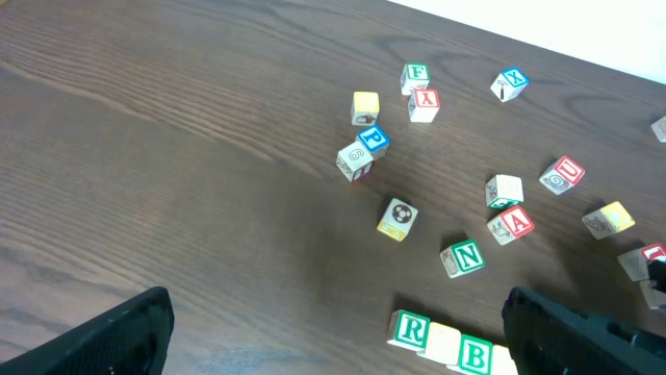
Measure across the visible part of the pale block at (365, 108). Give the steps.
True size ~ 3.3 cm
Endpoints: (352, 108), (379, 108)
Size in pixels = 379 - 352 = 27 px
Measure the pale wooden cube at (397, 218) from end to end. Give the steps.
True size ~ 3.8 cm
Endpoints: (389, 235), (406, 204)
Size in pixels = sqrt((406 - 389)**2 + (235 - 204)**2) = 35 px
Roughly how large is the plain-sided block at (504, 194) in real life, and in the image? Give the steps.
True size ~ 3.7 cm
Endpoints: (503, 175), (505, 207)
Size in pixels = sqrt((505 - 503)**2 + (207 - 175)**2) = 32 px
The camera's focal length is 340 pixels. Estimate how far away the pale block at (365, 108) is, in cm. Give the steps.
Distance = focal length * true size / size in pixels = 340 * 3.3 / 27 = 41.6 cm
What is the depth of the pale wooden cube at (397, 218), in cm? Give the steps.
Distance = focal length * true size / size in pixels = 340 * 3.8 / 35 = 36.9 cm
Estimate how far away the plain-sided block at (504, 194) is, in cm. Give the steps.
Distance = focal length * true size / size in pixels = 340 * 3.7 / 32 = 39.3 cm
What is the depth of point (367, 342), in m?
0.328
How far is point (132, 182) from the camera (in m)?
0.377
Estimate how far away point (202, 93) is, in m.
0.438
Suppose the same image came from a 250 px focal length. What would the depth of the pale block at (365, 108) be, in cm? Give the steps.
Distance = focal length * true size / size in pixels = 250 * 3.3 / 27 = 30.6 cm
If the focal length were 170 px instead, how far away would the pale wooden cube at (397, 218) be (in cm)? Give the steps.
Distance = focal length * true size / size in pixels = 170 * 3.8 / 35 = 18.5 cm
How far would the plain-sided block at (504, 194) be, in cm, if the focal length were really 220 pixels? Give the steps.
Distance = focal length * true size / size in pixels = 220 * 3.7 / 32 = 25.4 cm
